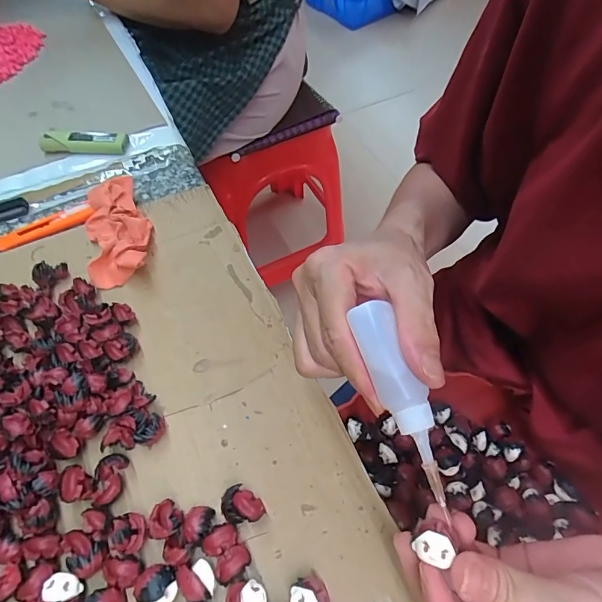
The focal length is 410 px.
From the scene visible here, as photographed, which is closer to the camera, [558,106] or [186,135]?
[558,106]

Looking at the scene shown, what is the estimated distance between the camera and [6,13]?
1.750 feet

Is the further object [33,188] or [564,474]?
[33,188]

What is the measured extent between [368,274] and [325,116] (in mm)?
672

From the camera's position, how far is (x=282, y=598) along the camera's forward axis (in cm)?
21.2

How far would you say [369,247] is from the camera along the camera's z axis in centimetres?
22.3

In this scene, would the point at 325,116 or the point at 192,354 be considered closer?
the point at 192,354

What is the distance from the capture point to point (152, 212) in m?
0.352

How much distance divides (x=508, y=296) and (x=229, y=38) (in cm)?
54.0

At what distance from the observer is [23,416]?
241mm

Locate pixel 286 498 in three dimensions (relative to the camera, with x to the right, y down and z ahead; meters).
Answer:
(-0.008, 0.113, 0.237)

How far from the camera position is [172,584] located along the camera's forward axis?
0.206 m

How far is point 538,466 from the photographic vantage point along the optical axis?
0.346m

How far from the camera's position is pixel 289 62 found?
0.690 meters

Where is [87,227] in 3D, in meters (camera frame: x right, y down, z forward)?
(-0.174, -0.060, 0.337)

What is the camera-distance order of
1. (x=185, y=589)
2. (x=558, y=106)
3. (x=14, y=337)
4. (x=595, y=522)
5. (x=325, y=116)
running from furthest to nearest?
(x=325, y=116) > (x=595, y=522) > (x=14, y=337) > (x=558, y=106) > (x=185, y=589)

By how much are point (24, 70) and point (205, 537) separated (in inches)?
21.19

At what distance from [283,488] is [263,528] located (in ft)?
0.076

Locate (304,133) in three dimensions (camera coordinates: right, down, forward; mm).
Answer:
(6, -324, 800)

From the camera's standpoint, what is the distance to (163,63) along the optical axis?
0.612m

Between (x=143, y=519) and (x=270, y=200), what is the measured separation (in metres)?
1.202

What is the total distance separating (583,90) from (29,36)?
600 millimetres

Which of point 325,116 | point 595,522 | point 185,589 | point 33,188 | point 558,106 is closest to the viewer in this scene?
point 185,589
